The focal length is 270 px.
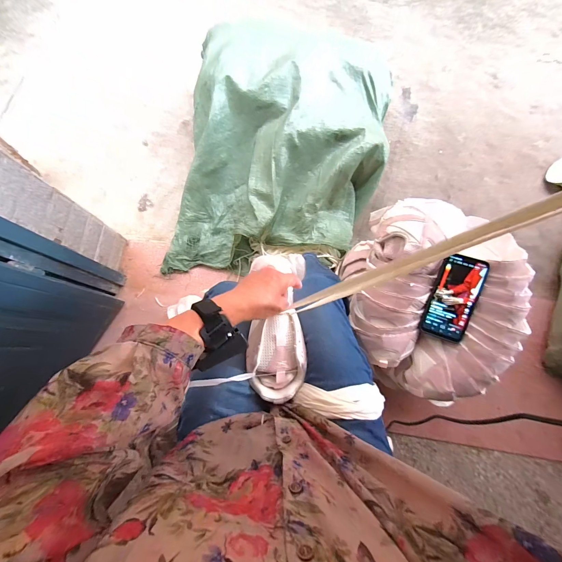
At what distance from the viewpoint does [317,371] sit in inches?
17.70

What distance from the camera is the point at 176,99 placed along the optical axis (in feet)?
4.212

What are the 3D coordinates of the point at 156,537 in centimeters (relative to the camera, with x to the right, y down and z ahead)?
(-8.4, 17.4, 18.3)

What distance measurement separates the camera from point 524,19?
145.5cm

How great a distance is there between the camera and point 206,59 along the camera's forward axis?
0.946 metres

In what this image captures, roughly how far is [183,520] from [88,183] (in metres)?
1.334

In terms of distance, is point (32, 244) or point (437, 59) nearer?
point (32, 244)

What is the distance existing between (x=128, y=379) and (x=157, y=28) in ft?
6.560

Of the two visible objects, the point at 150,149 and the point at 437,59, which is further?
the point at 437,59

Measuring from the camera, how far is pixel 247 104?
0.881m

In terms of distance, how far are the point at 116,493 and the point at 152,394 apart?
0.452 feet

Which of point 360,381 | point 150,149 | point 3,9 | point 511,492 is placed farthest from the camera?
point 3,9

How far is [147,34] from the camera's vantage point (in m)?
1.464

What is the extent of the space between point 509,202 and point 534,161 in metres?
0.228

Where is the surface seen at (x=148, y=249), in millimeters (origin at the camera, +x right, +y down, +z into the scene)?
(-494, -119, 1002)

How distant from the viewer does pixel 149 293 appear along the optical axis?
94.1 centimetres

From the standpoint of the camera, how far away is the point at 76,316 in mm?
793

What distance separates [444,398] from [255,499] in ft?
1.474

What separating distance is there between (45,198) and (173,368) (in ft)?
2.207

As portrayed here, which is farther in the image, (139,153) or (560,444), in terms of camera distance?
(139,153)

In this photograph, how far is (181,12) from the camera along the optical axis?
4.962 feet

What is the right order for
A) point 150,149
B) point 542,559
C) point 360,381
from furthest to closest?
point 150,149, point 360,381, point 542,559

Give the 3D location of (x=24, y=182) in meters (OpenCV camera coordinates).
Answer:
(-0.576, -0.221, 0.605)
